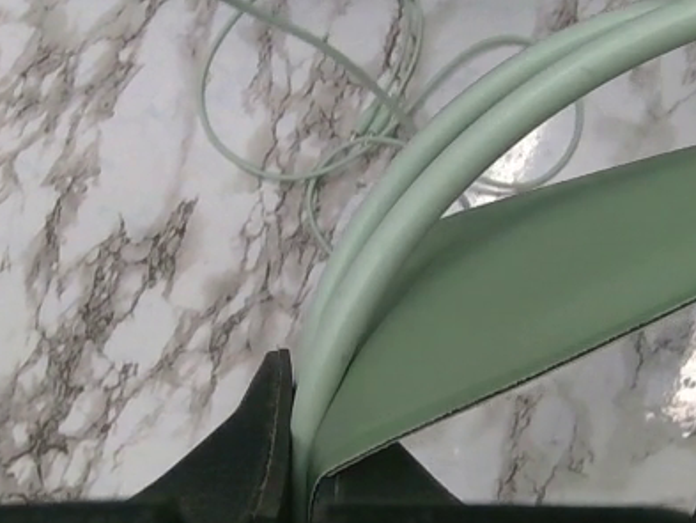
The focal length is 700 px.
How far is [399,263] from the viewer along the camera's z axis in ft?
0.34

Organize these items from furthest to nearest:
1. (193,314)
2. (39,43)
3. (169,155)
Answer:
1. (39,43)
2. (169,155)
3. (193,314)

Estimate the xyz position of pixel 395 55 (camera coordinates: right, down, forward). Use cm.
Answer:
(3.4, -14.6, 49.9)

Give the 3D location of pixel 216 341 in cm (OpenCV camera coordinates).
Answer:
(-8.8, 5.4, 46.7)

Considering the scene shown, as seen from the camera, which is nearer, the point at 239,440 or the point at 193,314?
the point at 239,440

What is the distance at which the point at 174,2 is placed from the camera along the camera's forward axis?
543 millimetres

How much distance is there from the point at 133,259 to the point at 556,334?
439mm

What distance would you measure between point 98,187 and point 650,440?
412 millimetres

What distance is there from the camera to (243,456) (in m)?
0.09

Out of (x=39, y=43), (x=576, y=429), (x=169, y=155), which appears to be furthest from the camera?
(x=39, y=43)

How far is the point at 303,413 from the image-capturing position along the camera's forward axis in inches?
4.17

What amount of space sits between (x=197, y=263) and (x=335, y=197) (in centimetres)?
10.6

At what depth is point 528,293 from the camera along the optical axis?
9.9 centimetres

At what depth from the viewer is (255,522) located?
0.07m

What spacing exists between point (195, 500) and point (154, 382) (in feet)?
1.35

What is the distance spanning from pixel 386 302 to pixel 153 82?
46.7 cm

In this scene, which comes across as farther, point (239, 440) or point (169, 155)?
point (169, 155)

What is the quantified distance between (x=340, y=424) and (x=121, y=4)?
1.760 ft

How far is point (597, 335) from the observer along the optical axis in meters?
0.09

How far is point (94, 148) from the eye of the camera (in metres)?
0.52

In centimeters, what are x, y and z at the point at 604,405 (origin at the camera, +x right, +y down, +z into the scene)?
(15.6, 8.7, 41.7)

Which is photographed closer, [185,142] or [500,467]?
[500,467]

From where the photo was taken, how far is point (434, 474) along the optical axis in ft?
1.39
